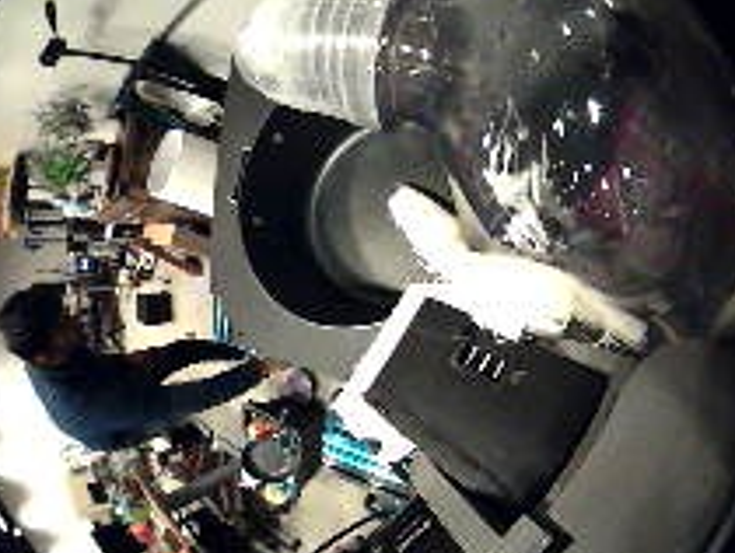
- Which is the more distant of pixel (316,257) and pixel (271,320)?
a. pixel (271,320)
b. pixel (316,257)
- a. pixel (271,320)
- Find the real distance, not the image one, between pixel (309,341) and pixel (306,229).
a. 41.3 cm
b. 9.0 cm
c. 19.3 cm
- c. 19.3 cm
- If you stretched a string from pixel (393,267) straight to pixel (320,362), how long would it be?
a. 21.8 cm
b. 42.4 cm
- a. 21.8 cm
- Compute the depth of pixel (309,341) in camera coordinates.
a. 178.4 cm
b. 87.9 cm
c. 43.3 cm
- c. 43.3 cm
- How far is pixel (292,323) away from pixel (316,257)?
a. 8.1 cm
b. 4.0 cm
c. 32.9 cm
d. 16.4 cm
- d. 16.4 cm
